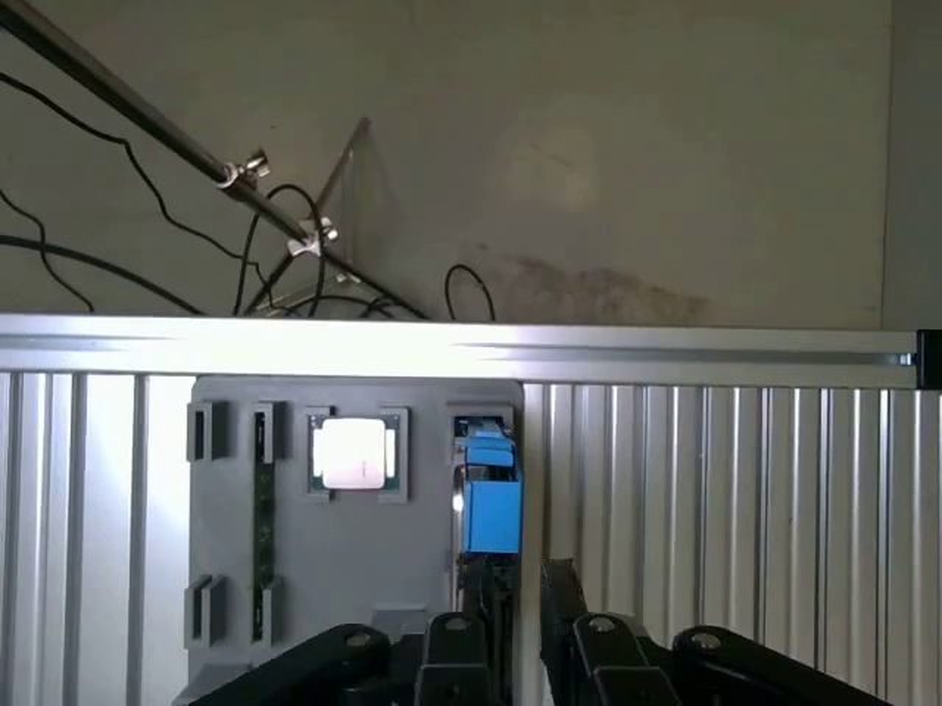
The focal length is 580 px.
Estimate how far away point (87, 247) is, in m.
1.214
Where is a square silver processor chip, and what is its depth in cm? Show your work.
Location: (351, 449)
Opposite edges: (312, 453), (395, 453)
Apparent span = 395 - 312 = 83 px
True span ≈ 5.0 cm
Depth = focal length * true span / apparent span = 580 * 5.0 / 83 = 34.9 cm
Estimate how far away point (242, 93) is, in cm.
122.1
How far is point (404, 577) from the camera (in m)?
0.362
